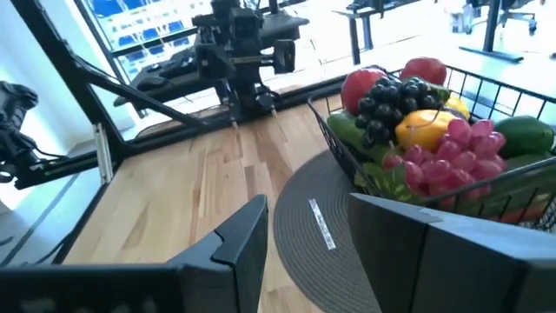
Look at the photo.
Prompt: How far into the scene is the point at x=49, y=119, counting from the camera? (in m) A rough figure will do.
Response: The camera is 2.91m from the point at x=49, y=119.

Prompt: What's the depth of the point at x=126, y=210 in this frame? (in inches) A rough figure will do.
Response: 21in from the camera.

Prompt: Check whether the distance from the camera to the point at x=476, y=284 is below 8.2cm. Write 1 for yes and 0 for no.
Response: 1

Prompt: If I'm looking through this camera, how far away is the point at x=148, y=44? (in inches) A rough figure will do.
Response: I'd estimate 129in.

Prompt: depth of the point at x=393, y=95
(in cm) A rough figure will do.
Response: The point at x=393, y=95 sits about 31cm away.

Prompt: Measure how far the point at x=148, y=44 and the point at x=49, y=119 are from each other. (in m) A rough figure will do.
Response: approx 1.31m

